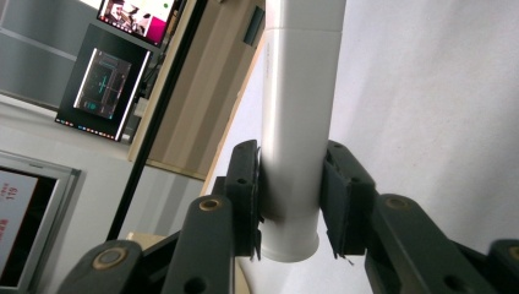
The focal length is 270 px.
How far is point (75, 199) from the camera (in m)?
1.240
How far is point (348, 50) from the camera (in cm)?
23.5
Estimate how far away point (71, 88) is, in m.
1.519
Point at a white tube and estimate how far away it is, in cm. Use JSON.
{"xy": [304, 26], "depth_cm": 7.6}
